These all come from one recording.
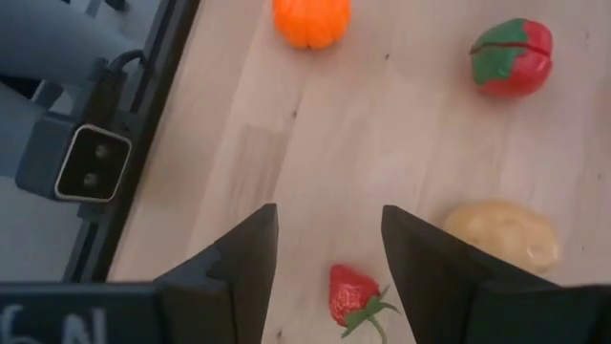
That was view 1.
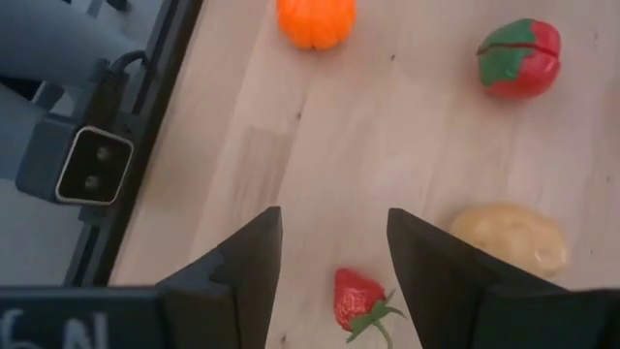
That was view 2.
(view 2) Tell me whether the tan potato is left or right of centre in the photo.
right
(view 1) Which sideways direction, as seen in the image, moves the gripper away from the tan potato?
left
